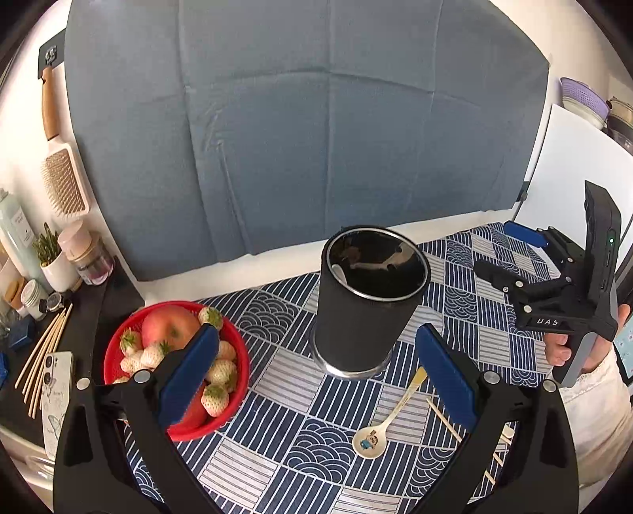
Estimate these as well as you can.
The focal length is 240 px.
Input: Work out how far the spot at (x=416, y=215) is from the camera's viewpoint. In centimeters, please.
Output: 52.8 centimeters.
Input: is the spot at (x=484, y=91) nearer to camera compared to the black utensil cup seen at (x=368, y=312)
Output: No.
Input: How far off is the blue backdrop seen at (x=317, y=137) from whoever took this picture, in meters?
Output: 0.328 meters.
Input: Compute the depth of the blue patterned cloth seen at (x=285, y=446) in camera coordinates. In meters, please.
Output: 0.214 meters.
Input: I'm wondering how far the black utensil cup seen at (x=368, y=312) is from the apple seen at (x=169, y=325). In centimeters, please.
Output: 20.4 centimeters.
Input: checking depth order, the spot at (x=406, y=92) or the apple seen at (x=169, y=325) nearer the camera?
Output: The apple seen at (x=169, y=325).
